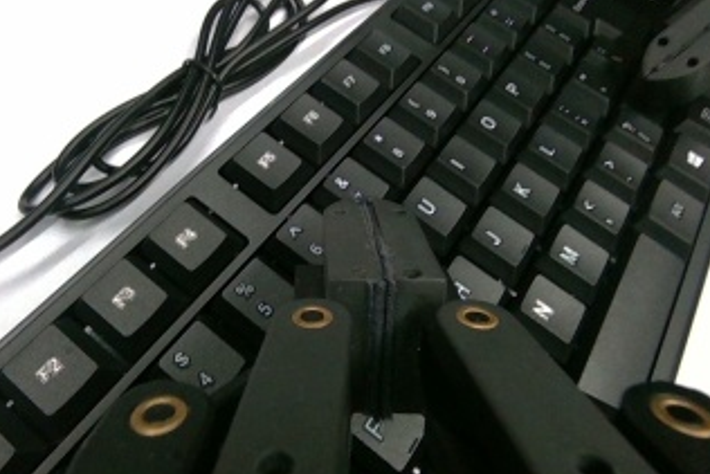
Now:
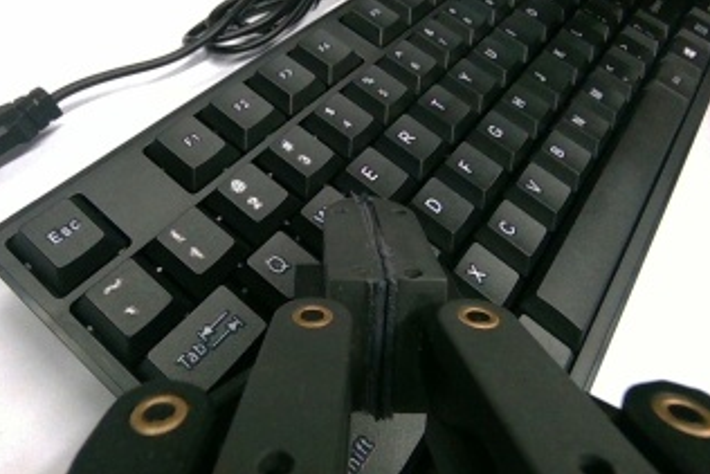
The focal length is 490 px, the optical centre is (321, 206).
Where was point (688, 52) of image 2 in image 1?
[693, 159]
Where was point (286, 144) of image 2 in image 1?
hidden
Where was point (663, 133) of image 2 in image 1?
[657, 306]
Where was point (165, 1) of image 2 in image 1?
[12, 126]
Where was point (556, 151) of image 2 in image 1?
hidden
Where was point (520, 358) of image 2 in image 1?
on the gripper
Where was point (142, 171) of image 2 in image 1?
out of view
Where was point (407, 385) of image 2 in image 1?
on the gripper
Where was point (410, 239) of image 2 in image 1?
on the gripper
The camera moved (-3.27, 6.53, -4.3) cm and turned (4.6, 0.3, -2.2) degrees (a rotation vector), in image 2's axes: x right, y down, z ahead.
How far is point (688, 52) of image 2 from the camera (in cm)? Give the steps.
Match in image 1: (693, 159)
Lens distortion: small
With the camera's turn undone = (693, 159) rotated by (-4.6, -0.3, 2.2) degrees = (689, 213)
Disparity in y = 213 − 52 = 161 px
Pixels from centre = 213 − 206 = 7 px
Depth = (focal length × move down − pixels from centre × move ahead) / disparity = (490 × 6.53 − 7 × (-4.3)) / 161 = (3199.7 − (-30.1)) / 161 = 3229.8 / 161 = 20.1 cm
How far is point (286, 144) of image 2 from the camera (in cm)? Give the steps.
Match in image 1: hidden, so can't triangulate
Depth ≈ 13.3 cm
